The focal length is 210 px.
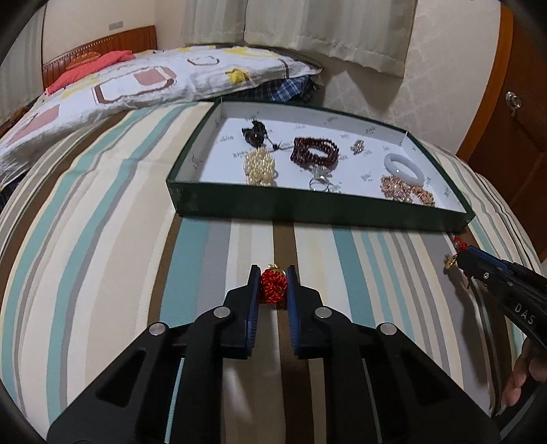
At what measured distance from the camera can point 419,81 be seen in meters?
0.54

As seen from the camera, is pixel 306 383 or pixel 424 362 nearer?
pixel 424 362

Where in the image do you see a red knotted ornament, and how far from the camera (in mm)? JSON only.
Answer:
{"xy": [274, 290], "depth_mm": 116}

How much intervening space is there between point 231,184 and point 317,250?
3.11 inches

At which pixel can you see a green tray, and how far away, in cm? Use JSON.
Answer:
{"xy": [308, 208], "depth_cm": 15.7}

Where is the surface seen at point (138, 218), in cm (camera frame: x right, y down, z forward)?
(-11.4, -0.1, 15.2)

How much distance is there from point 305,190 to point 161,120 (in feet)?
0.93

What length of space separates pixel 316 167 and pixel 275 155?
0.163 feet

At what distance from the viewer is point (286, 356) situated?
4.03 inches

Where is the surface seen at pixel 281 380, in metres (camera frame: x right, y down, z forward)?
(0.004, 0.089, 0.092)

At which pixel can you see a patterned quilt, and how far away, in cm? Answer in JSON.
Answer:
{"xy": [137, 82], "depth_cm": 41.4}

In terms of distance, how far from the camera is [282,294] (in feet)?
0.38

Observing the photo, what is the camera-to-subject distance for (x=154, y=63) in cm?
54.0

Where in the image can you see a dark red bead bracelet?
[315, 154]

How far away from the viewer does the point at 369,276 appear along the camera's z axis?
0.474ft

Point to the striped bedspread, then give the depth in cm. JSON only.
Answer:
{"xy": [103, 239], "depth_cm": 13.2}

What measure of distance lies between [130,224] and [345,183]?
21.4cm

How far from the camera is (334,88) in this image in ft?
2.69

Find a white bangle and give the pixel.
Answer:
(403, 167)

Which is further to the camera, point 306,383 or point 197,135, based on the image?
point 197,135

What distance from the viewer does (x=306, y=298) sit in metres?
0.09

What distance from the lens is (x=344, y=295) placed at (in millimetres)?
133

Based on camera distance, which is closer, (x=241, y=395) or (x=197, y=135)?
(x=241, y=395)
